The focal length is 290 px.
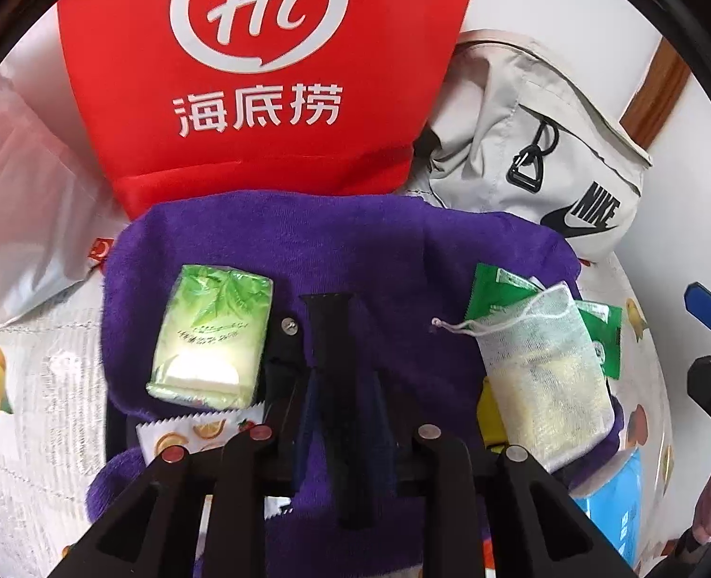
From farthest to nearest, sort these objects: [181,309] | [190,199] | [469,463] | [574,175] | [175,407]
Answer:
[574,175]
[190,199]
[181,309]
[175,407]
[469,463]

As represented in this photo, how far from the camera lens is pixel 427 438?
7.5cm

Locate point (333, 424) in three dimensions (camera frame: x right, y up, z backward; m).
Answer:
(-0.011, -0.070, -0.139)

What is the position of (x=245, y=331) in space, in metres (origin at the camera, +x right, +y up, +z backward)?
(-0.054, -0.021, -0.135)

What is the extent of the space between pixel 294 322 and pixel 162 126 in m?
0.14

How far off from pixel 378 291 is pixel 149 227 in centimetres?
15.1

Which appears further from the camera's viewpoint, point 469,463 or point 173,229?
point 173,229

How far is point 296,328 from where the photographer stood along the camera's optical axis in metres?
0.16

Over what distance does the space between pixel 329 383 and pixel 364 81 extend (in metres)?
0.17

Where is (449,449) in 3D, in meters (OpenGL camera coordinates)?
(0.027, -0.044, -0.069)

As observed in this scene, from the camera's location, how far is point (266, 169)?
0.17 metres

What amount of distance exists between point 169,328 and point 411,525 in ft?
0.54

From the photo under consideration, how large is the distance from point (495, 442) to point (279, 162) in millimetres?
217

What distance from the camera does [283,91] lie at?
12.9 cm

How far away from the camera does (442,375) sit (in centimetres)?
16.7

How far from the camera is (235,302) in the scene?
0.462 ft

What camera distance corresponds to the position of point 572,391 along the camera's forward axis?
4.99 inches

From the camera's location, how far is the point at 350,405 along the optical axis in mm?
145

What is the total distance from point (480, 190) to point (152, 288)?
0.24 m

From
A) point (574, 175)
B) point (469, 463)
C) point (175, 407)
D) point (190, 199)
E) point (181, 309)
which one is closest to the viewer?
point (469, 463)

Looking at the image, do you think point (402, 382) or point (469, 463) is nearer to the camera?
point (469, 463)

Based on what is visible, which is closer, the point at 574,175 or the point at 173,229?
the point at 173,229

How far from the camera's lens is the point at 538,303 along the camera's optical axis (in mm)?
151
